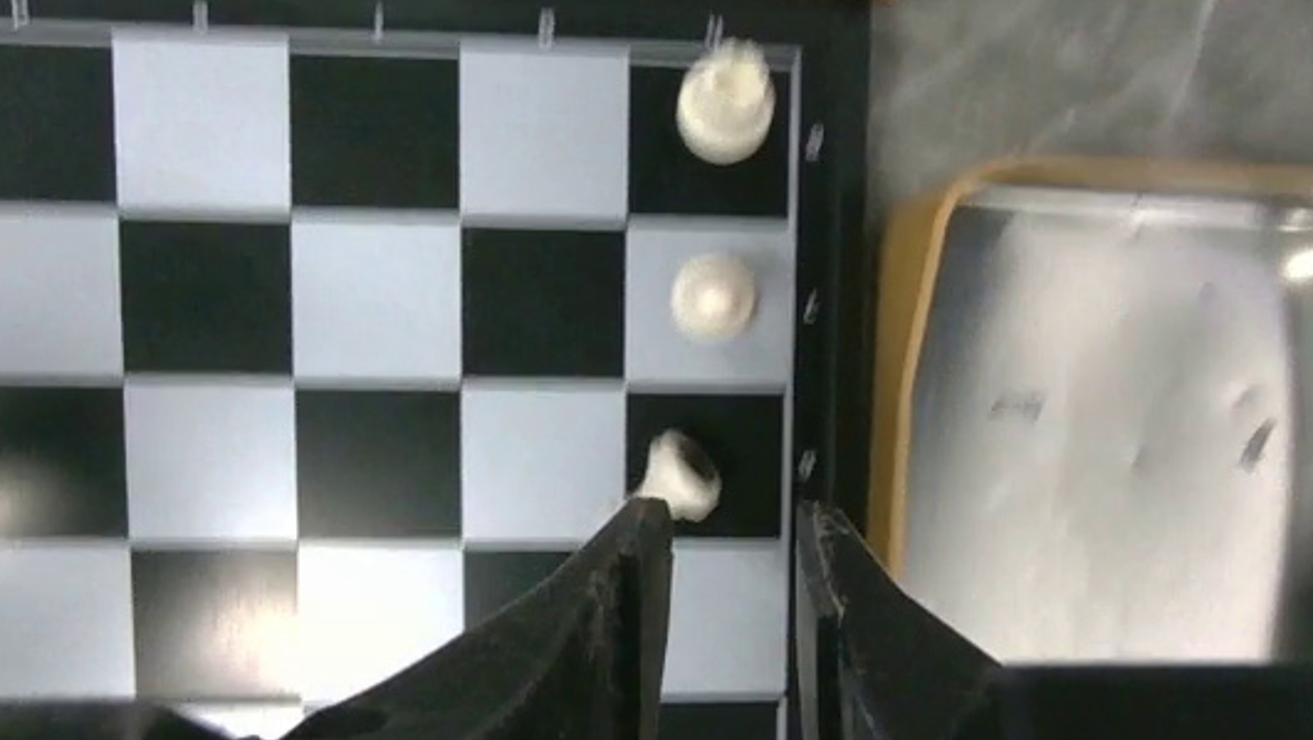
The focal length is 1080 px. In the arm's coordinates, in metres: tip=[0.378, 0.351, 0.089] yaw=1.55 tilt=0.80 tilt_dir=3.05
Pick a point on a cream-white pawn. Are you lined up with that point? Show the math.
Cream-white pawn: at (686, 464)
Where the gripper would land if it went straight down: (722, 466)
Gap right in the image ≈ -0.007 m
Gap up in the image ≈ 0.001 m
Image right, in the arm's axes = (cos(yaw), sin(yaw)) = (cos(1.55), sin(1.55)) = (0.021, 1.000)
Image up, in the arm's axes = (-sin(yaw), cos(yaw)) = (-1.000, 0.021)
Move = gap right × image right + gap up × image up = -0.007 × (0.021, 1.000) + 0.001 × (-1.000, 0.021) = (-0.001, -0.007) m
Goal = tip + move = (0.378, 0.351) + (-0.001, -0.007) = (0.377, 0.344) m
Length of the move = √((-0.001)² + (-0.007)²) = 0.007 m
Lined up (within 0.02 m)? 0.007 < 0.02, so yes
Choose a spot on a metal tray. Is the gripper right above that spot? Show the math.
Metal tray: at (1215, 357)
Where the gripper would land if it went straight down: (722, 466)
Gap right in the image ≈ 0.109 m
Gap up in the image ≈ 0.021 m
Image right, in the arm's axes = (cos(yaw), sin(yaw)) = (cos(1.55), sin(1.55)) = (0.021, 1.000)
Image up, in the arm's axes = (-sin(yaw), cos(yaw)) = (-1.000, 0.021)
Move = gap right × image right + gap up × image up = 0.109 × (0.021, 1.000) + 0.021 × (-1.000, 0.021) = (-0.019, 0.109) m
Goal = tip + move = (0.378, 0.351) + (-0.019, 0.109) = (0.359, 0.460) m
Length of the move = √((-0.019)² + 0.109²) = 0.111 m
Lined up (within 0.02 m)? 0.111 ≥ 0.02, so no
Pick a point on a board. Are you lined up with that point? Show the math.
Board: at (203, 365)
Where the gripper would land if it went straight down: (722, 466)
Gap right in the image ≈ -0.098 m
Gap up in the image ≈ 0.021 m
Image right, in the arm's axes = (cos(yaw), sin(yaw)) = (cos(1.55), sin(1.55)) = (0.021, 1.000)
Image up, in the arm's axes = (-sin(yaw), cos(yaw)) = (-1.000, 0.021)
Move = gap right × image right + gap up × image up = -0.098 × (0.021, 1.000) + 0.021 × (-1.000, 0.021) = (-0.023, -0.098) m
Goal = tip + move = (0.378, 0.351) + (-0.023, -0.098) = (0.355, 0.253) m
Length of the move = √((-0.023)² + (-0.098)²) = 0.101 m
Lined up (within 0.02 m)? 0.101 ≥ 0.02, so no
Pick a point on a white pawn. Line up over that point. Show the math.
White pawn: at (713, 295)
Where the gripper would land if it went straight down: (722, 466)
Gap right in the image ≈ -0.002 m
Gap up in the image ≈ 0.034 m
Image right, in the arm's axes = (cos(yaw), sin(yaw)) = (cos(1.55), sin(1.55)) = (0.021, 1.000)
Image up, in the arm's axes = (-sin(yaw), cos(yaw)) = (-1.000, 0.021)
Move = gap right × image right + gap up × image up = -0.002 × (0.021, 1.000) + 0.034 × (-1.000, 0.021) = (-0.034, -0.001) m
Goal = tip + move = (0.378, 0.351) + (-0.034, -0.001) = (0.344, 0.350) m
Length of the move = √((-0.034)² + (-0.001)²) = 0.034 m
Lined up already (within 0.02 m)? 0.034 ≥ 0.02, so no
